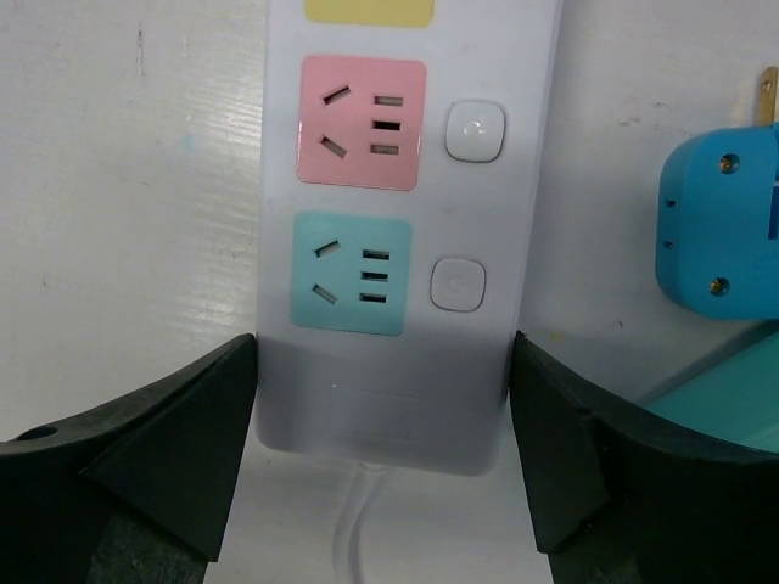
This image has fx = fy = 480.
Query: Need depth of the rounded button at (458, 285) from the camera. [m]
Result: approx. 0.13 metres
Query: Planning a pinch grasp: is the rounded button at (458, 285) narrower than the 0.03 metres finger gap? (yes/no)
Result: yes
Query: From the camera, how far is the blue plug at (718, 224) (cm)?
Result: approx. 14 centimetres
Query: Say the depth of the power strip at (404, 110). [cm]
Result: approx. 12 centimetres
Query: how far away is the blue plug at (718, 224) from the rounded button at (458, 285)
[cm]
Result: approx. 8 centimetres
